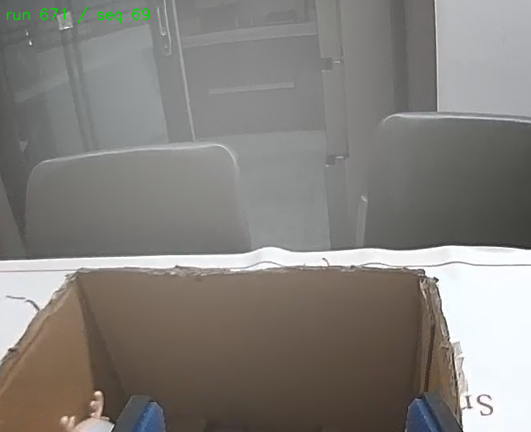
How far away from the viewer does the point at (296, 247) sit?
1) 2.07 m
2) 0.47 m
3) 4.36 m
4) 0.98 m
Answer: 1)
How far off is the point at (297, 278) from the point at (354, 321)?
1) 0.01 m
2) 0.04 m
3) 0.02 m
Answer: 2)
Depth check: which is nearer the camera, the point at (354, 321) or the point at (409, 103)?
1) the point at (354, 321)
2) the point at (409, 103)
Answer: 1)
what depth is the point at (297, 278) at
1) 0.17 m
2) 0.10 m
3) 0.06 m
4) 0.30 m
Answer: 4)
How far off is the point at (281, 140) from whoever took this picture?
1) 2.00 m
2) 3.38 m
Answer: 2)
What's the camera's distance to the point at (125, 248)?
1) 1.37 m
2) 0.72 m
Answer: 2)
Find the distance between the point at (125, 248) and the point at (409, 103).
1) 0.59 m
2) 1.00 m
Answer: 2)
